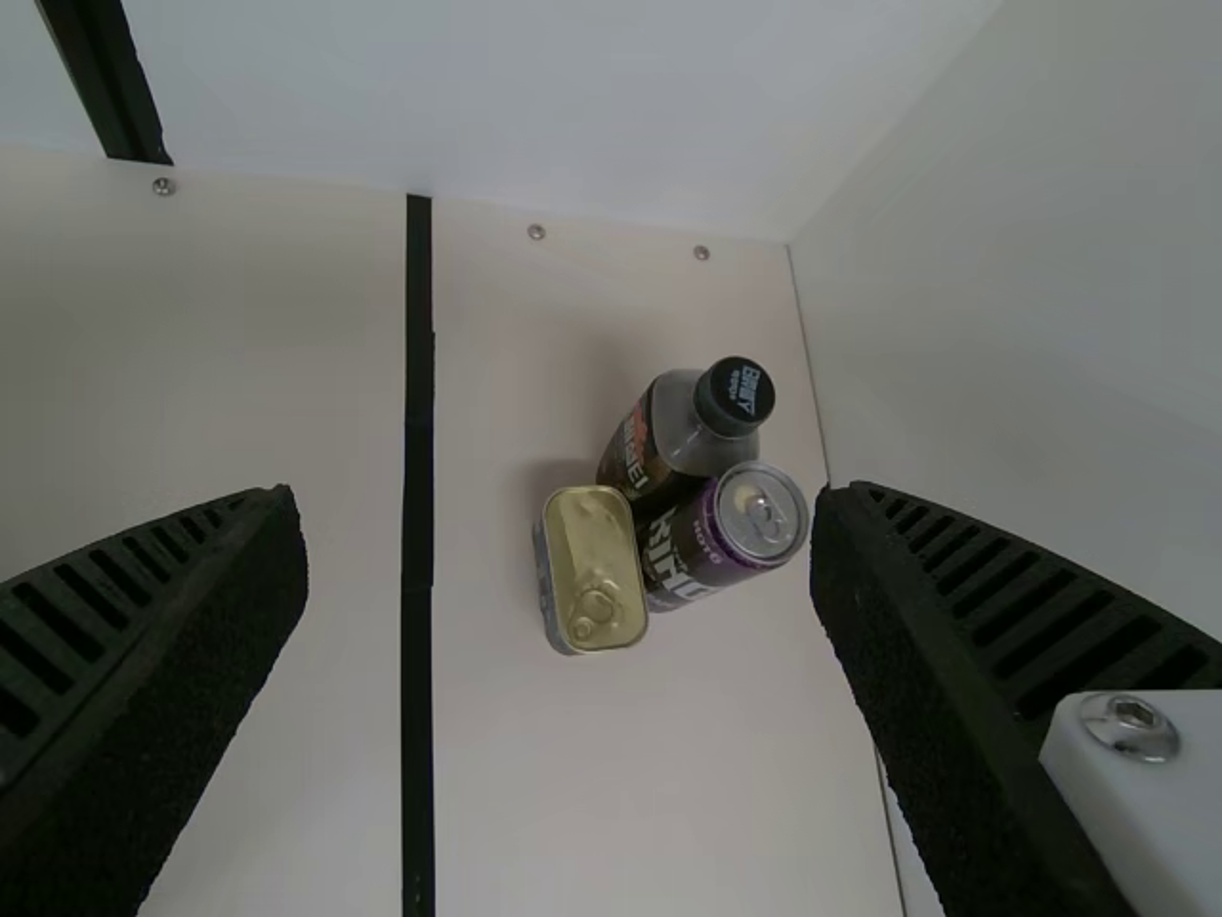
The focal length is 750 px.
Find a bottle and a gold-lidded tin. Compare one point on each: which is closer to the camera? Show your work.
Bottle: pixel (694, 421), depth ≈ 40.4 cm
Gold-lidded tin: pixel (587, 562), depth ≈ 45.1 cm
Comparison: 40.4 < 45.1
Closer: bottle
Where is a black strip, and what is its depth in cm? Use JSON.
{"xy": [90, 33], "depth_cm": 41.2}
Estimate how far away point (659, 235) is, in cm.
61.6
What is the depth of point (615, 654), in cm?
48.6
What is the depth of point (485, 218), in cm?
57.0
